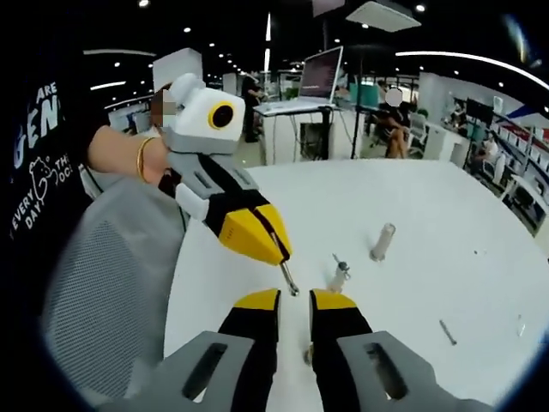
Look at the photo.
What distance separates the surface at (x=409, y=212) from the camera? 34.5 centimeters
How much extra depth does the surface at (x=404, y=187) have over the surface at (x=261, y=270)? 18.0 centimeters
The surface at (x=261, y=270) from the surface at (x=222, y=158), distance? 16.4 centimeters
